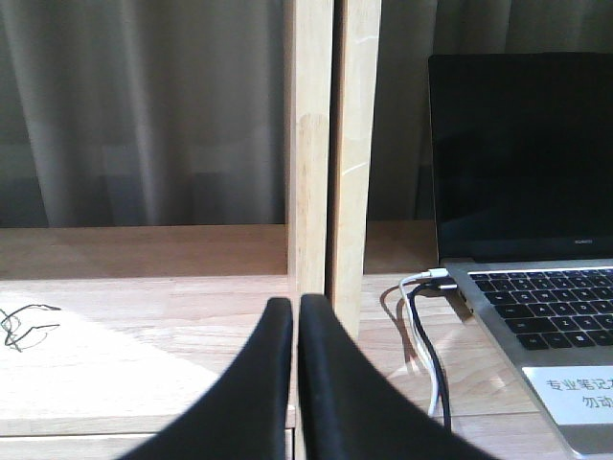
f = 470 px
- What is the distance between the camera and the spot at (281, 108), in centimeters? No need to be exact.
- Approximately 62 cm.
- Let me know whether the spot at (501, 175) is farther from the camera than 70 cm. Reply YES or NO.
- NO
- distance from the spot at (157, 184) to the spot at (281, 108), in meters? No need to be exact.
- I'd say 0.20 m.
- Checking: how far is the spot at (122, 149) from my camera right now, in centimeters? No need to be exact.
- 63 cm from the camera.
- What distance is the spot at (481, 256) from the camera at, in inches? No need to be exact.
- Somewhere near 19 in.
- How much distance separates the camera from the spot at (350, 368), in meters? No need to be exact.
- Around 0.08 m.
